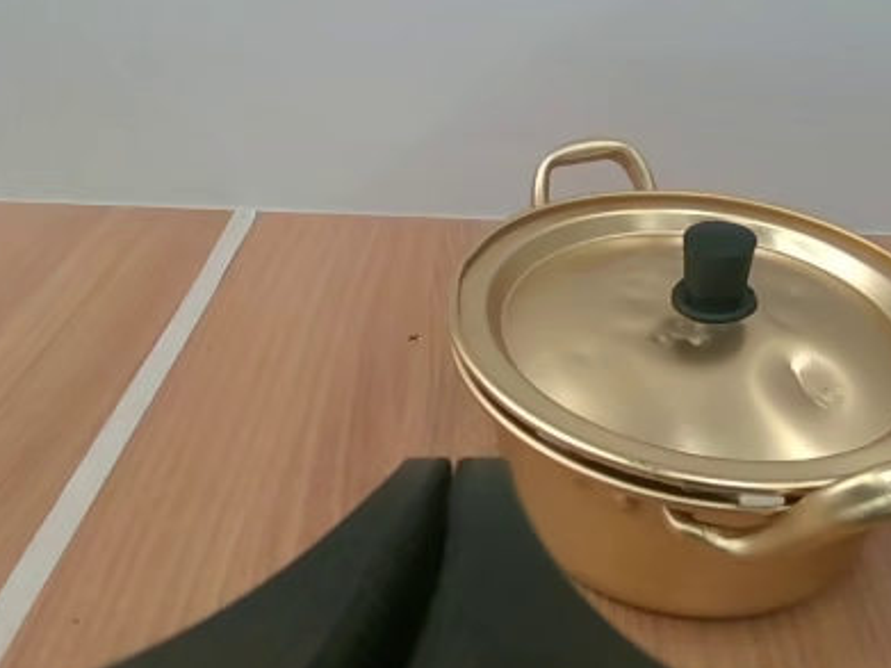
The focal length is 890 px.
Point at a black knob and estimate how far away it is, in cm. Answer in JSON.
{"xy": [714, 270], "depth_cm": 27.1}
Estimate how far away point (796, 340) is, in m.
0.274
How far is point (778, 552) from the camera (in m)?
0.218
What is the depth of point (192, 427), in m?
0.336
